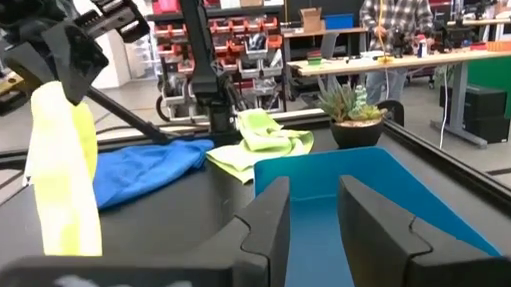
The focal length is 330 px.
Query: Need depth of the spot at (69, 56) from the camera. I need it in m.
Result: 0.310 m, roughly.
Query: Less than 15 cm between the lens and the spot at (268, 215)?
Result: yes
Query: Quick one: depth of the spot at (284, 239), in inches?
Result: Roughly 3.2 in.
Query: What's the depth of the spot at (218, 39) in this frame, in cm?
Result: Somewhere near 213.2 cm.
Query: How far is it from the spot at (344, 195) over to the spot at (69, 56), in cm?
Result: 30.8 cm or so.
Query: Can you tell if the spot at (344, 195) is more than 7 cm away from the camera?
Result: yes
